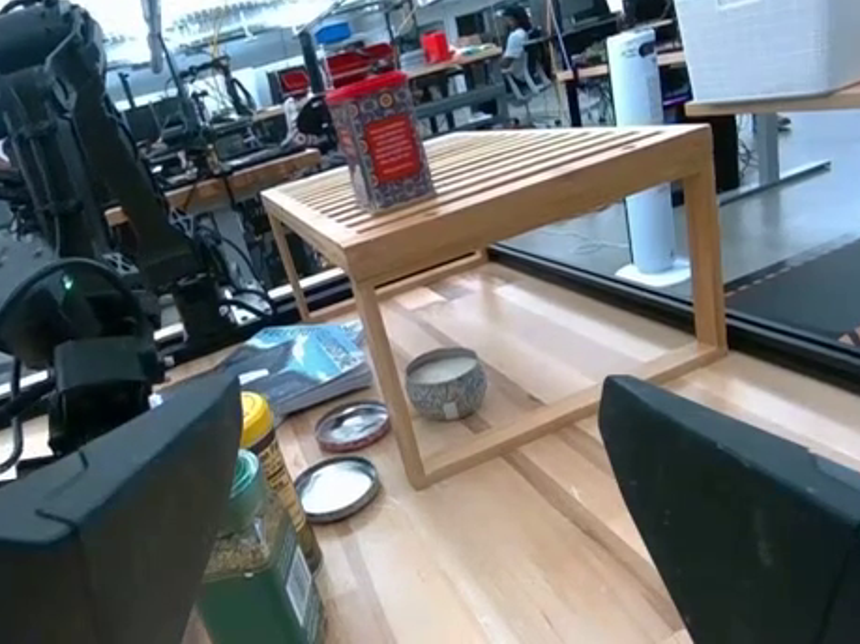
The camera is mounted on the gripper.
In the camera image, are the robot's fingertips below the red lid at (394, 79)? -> yes
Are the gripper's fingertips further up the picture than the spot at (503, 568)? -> yes
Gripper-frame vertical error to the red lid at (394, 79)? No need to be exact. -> up 5 cm
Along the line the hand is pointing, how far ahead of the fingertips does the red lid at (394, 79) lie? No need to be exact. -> approx. 30 cm
